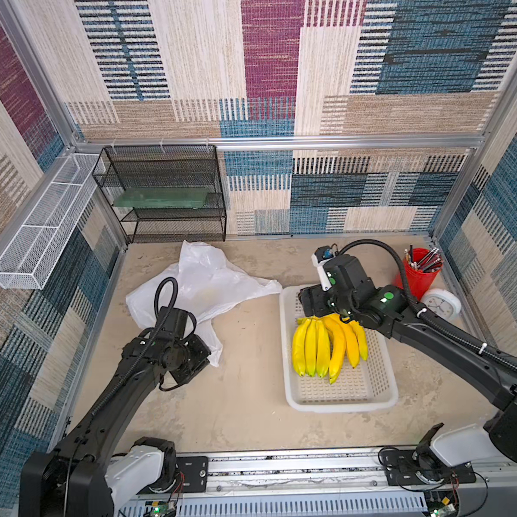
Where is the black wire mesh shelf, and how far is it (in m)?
(161, 193), 1.077 m
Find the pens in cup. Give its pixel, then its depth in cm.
(433, 261), 96.5 cm
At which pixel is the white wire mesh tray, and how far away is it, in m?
(56, 228), 0.721 m
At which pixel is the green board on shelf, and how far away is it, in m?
(187, 198), 1.089 m
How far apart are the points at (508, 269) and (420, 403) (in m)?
0.445
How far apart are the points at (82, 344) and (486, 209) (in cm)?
129.4
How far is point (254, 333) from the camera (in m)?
0.986
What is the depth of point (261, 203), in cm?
116.4
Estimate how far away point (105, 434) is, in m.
0.442
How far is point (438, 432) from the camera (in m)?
0.671
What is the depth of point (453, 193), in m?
1.108
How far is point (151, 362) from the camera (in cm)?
55.8
